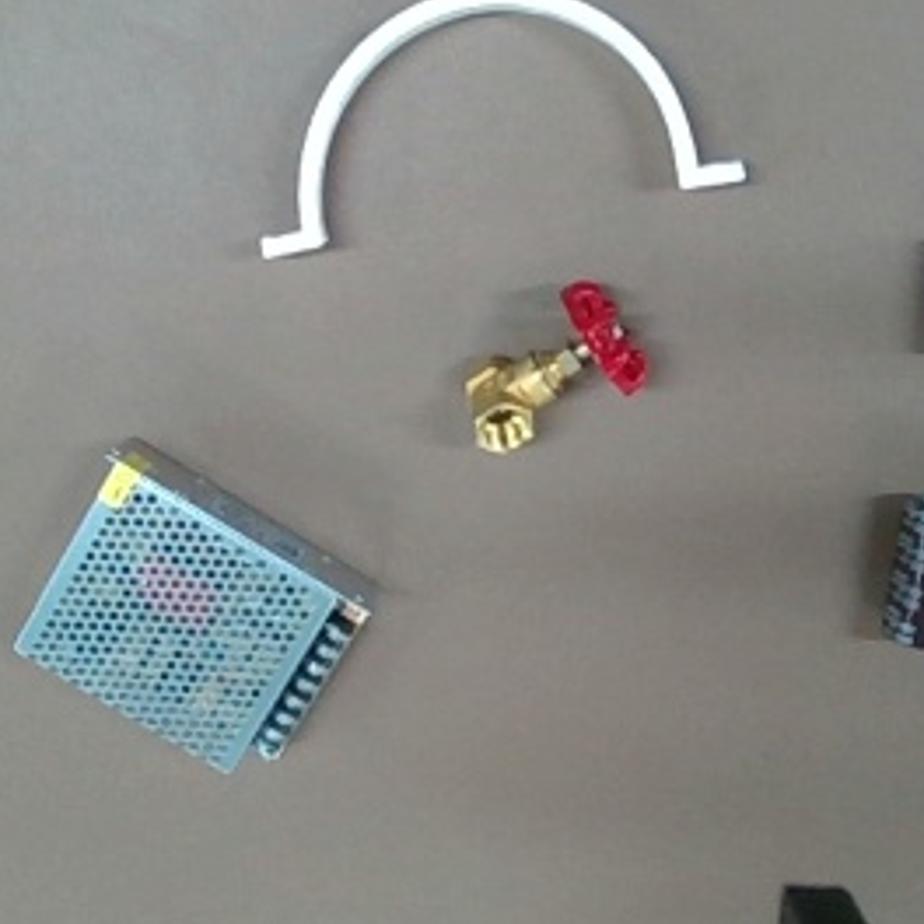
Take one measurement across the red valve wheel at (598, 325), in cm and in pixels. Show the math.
Real size ~ 5.0 cm
Opposite edges: (574, 285), (637, 390)
Apparent size = sqrt((637 - 574)**2 + (390 - 285)**2) = 122 px
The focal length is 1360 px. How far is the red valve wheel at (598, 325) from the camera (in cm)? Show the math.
Depth = focal length * real size / apparent size = 1360 * 5.0 / 122 = 55.7 cm
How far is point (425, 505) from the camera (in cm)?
60.2
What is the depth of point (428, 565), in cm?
60.7
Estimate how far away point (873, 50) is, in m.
0.552
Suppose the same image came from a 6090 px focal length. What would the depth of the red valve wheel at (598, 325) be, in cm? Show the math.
Depth = focal length * real size / apparent size = 6090 * 5.0 / 122 = 249.6 cm
